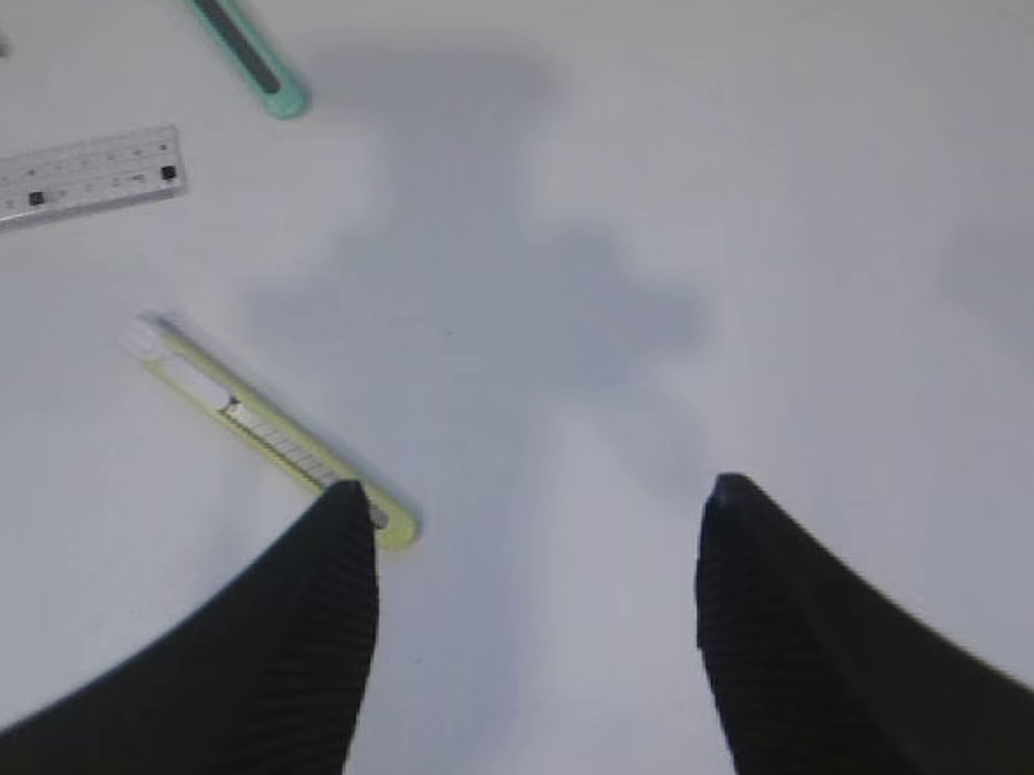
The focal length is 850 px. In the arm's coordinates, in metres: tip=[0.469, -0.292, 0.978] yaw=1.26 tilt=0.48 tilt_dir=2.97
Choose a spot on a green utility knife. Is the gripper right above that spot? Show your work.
Green utility knife: at (282, 95)
Going straight down, the gripper lands at: (557, 416)
Offset right in the picture ≈ -0.104 m
Offset up in the picture ≈ 0.122 m
Picture right, in the arm's axes = (cos(yaw), sin(yaw)) = (cos(1.26), sin(1.26)) = (0.306, 0.952)
Picture up, in the arm's axes = (-sin(yaw), cos(yaw)) = (-0.952, 0.306)
Move = offset right * picture right + offset up * picture up = -0.104 * (0.306, 0.952) + 0.122 * (-0.952, 0.306) = (-0.148, -0.062) m
Goal = tip + move = (0.469, -0.292) + (-0.148, -0.062) = (0.321, -0.354) m
Length of the move = sqrt((-0.148)^2 + (-0.062)^2) = 0.160 m
Lined up (within 0.02 m)? 0.160 >= 0.02, so no
